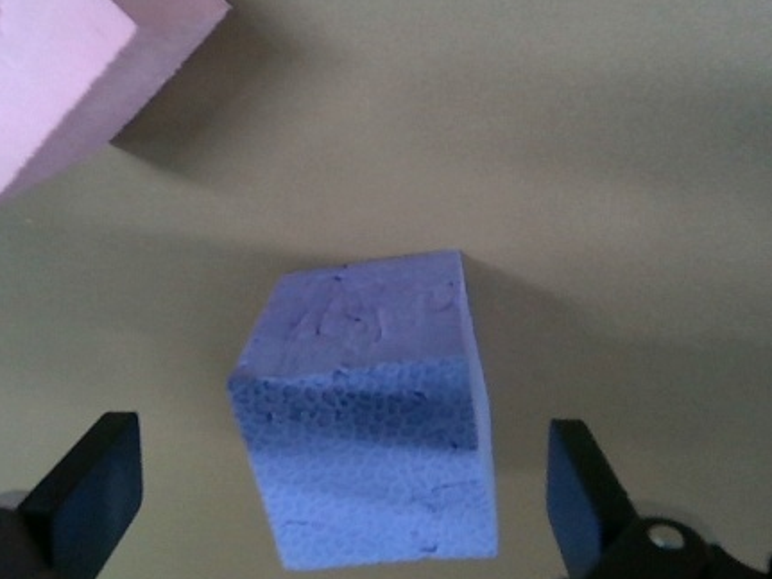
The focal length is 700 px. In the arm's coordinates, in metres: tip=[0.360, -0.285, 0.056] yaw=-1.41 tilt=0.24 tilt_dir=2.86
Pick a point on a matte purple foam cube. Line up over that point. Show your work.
Matte purple foam cube: pixel (369, 409)
Where the gripper would land: (348, 439)
Gap right in the picture ≈ 0.005 m
Gap up in the picture ≈ 0.008 m
Picture right, in the arm's axes = (cos(yaw), sin(yaw)) = (cos(-1.41), sin(-1.41)) = (0.160, -0.987)
Picture up, in the arm's axes = (-sin(yaw), cos(yaw)) = (0.987, 0.160)
Move = gap right * picture right + gap up * picture up = 0.005 * (0.160, -0.987) + 0.008 * (0.987, 0.160) = (0.009, -0.004) m
Goal = tip + move = (0.360, -0.285) + (0.009, -0.004) = (0.369, -0.289) m
Distance to move = sqrt(0.009^2 + (-0.004)^2) = 0.010 m
Lined up before the move (within 0.02 m)? 0.010 < 0.02, so yes
